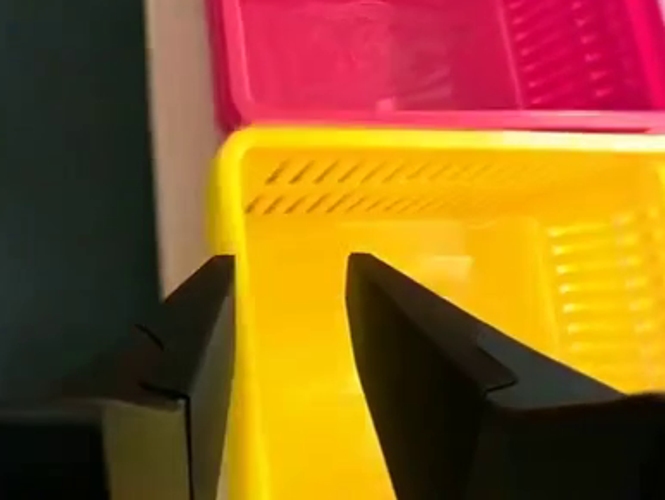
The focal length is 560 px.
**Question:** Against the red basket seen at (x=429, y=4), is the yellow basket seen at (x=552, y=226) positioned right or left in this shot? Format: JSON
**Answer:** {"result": "right"}

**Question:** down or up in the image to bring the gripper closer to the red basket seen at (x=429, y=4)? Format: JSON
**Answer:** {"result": "up"}

